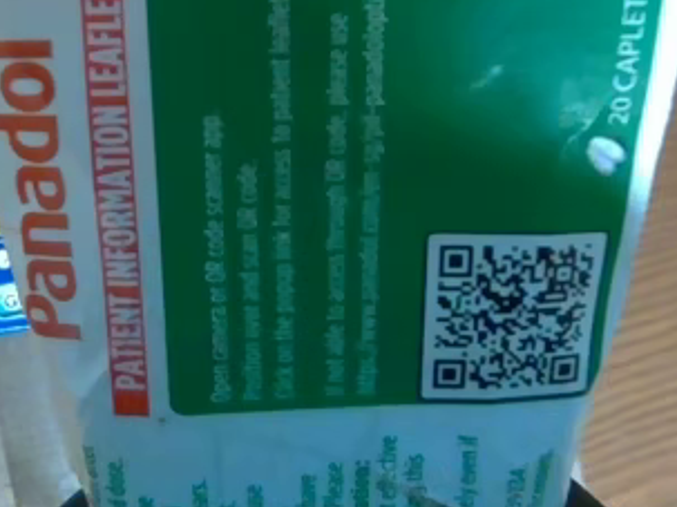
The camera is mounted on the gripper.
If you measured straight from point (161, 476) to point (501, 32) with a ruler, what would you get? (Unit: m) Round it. 0.04 metres.
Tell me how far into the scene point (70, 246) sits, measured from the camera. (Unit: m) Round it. 0.05 metres.
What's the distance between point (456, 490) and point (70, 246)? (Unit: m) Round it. 0.04 metres.
